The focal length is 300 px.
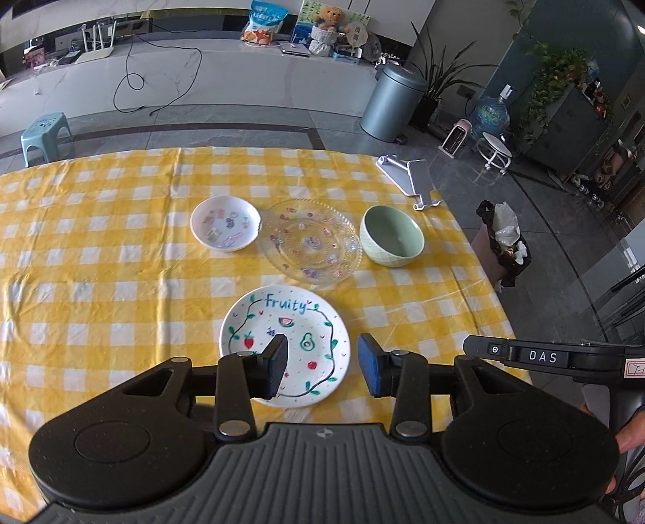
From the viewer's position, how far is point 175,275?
1.124 feet

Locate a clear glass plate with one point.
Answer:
[310, 241]

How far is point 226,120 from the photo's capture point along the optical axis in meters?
1.249

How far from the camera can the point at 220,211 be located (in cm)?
41.1

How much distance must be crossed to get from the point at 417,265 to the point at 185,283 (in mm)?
345

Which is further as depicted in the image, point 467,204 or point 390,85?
point 467,204

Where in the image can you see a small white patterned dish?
(225,223)

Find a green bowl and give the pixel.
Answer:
(391,236)

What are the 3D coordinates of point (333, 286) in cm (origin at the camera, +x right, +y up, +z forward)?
(1.4, -2.3, 40.2)

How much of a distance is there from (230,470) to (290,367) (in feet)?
0.922

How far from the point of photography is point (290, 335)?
0.338 m

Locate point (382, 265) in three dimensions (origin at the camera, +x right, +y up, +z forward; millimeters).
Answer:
(88, 5, 446)

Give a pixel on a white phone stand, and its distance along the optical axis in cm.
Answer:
(410, 179), 53.6 cm

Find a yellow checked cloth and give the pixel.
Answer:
(100, 262)

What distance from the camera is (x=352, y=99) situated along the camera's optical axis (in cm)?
149.4

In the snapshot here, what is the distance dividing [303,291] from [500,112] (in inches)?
88.93

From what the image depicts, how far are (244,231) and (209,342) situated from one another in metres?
0.162

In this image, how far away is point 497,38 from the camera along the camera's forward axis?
1395 millimetres

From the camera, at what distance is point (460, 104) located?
1919 mm

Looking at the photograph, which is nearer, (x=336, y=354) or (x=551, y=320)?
(x=336, y=354)

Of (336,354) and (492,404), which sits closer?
(492,404)

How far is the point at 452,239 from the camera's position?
53.8 centimetres
